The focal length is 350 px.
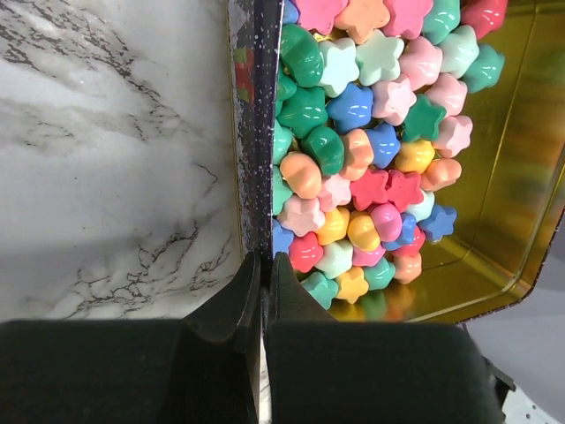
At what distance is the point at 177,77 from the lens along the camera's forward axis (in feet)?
0.45

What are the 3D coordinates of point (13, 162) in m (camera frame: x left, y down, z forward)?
(0.083, -0.016, 0.105)

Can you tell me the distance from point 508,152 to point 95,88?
22.2cm

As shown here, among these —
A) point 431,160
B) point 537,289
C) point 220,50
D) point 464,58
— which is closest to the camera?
point 220,50

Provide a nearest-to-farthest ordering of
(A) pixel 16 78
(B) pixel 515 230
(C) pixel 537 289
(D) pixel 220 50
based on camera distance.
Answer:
(A) pixel 16 78 < (D) pixel 220 50 < (B) pixel 515 230 < (C) pixel 537 289

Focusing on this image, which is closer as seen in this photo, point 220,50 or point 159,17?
point 159,17

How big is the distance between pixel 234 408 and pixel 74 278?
97 millimetres

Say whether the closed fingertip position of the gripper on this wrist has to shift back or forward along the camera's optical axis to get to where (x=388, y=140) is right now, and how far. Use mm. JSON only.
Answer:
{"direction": "forward", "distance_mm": 19}

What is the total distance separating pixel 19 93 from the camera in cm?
10.1

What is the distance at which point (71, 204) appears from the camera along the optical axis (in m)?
0.12

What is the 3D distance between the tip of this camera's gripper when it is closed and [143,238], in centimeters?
5.5

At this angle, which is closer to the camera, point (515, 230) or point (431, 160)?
point (431, 160)

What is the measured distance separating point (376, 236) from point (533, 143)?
0.11m

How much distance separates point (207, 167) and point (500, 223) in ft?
0.62

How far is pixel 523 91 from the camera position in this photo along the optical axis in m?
0.19

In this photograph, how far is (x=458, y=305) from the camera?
0.691 feet

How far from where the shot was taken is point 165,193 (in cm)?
14.9

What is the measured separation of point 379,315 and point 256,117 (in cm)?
14.3

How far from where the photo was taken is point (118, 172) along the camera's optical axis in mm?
131

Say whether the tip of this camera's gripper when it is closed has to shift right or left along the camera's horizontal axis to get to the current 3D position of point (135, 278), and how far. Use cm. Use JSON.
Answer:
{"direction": "left", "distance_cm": 5.9}

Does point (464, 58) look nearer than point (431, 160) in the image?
Yes

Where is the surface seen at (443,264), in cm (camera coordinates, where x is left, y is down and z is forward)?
(-11.0, 3.3, 23.8)

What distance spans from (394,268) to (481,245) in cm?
7.7

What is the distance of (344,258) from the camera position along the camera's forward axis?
0.19 metres

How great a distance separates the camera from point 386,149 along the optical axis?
168mm

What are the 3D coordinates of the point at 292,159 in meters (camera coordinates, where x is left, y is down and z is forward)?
(-0.003, -0.025, 0.156)

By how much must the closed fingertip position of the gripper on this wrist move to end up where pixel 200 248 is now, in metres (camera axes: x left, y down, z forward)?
(0.036, -0.003, 0.025)
